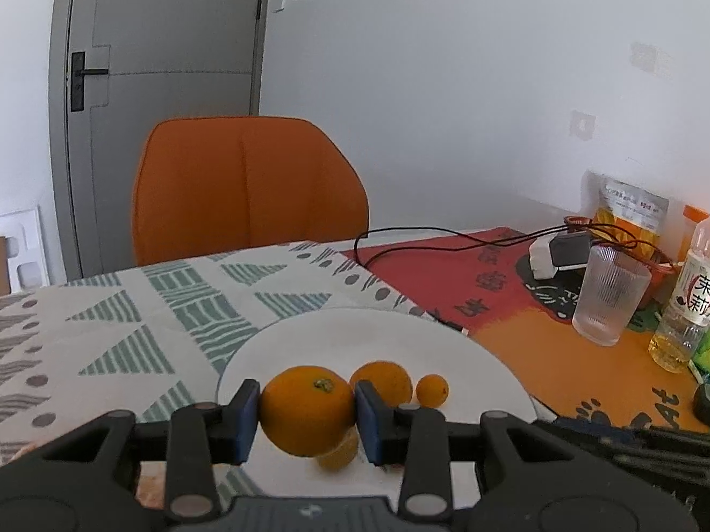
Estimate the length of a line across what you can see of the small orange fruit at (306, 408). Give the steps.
Real size ≈ 3.2 cm
Opposite edges: (306, 366), (306, 456)
Size in pixels = 456 − 366 = 90 px
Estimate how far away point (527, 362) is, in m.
0.349
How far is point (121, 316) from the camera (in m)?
0.344
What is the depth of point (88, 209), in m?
1.391
